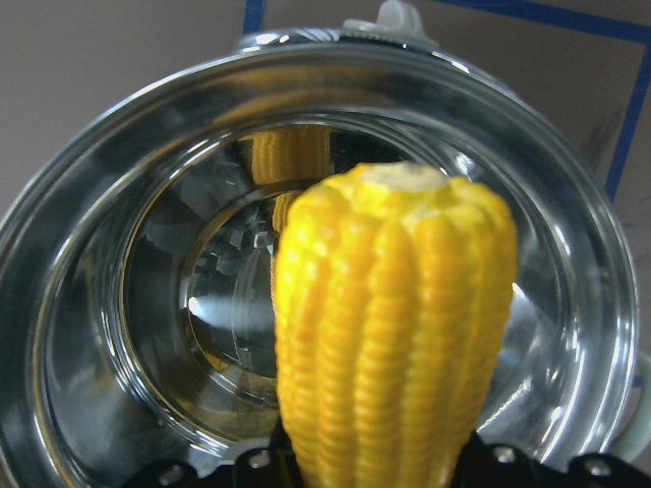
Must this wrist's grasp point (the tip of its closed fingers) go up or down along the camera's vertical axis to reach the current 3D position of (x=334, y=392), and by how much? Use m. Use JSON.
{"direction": "up", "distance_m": 0.024}

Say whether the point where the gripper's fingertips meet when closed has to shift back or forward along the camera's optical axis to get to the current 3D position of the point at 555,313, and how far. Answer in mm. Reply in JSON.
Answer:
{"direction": "forward", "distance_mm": 40}

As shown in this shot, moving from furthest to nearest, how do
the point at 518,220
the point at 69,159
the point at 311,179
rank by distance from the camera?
the point at 311,179, the point at 518,220, the point at 69,159

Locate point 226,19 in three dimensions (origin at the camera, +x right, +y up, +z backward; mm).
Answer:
(-55, 119, -249)

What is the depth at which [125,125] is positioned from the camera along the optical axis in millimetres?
136

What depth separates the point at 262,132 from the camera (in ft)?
0.611

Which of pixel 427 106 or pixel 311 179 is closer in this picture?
pixel 427 106

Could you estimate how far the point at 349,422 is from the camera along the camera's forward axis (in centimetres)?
11.0

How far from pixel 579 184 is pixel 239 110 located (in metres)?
0.118

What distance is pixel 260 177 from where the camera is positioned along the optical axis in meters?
0.217

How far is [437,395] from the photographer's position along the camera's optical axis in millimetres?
107

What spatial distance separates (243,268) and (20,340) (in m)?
0.115

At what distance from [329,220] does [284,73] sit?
6.4cm

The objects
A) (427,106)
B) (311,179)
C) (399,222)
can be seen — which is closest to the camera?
(399,222)

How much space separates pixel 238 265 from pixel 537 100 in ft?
0.668

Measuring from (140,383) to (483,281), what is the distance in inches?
7.60

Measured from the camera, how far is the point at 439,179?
0.346 feet

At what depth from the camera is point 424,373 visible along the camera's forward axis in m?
0.103

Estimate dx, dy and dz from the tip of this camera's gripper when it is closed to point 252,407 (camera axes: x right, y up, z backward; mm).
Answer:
(-55, -34, -103)

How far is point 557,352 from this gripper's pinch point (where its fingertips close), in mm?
97

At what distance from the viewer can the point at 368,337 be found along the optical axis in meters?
0.099

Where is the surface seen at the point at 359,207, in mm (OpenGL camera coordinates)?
(6, 8, -101)

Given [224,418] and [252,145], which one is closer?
[252,145]

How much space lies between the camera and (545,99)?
28.6 centimetres

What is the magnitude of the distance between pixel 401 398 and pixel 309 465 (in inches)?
1.26

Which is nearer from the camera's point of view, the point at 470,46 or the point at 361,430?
the point at 361,430

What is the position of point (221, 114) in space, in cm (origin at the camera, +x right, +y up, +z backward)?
(-3.4, 4.1, -14.8)
